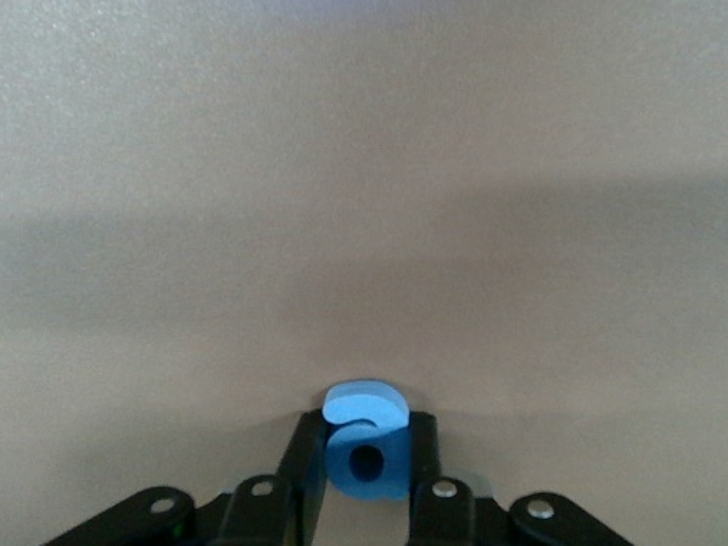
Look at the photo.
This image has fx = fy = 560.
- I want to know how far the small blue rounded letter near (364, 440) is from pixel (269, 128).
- ~8.4 cm
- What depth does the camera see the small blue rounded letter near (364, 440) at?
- ~15.0 cm
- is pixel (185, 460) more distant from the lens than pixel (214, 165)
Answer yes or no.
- yes
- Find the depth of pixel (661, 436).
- ~15.4 cm
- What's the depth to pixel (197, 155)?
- ~14.1 cm
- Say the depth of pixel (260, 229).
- ~14.5 cm
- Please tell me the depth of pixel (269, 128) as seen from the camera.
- ~13.8 cm
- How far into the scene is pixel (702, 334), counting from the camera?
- ~14.5 cm
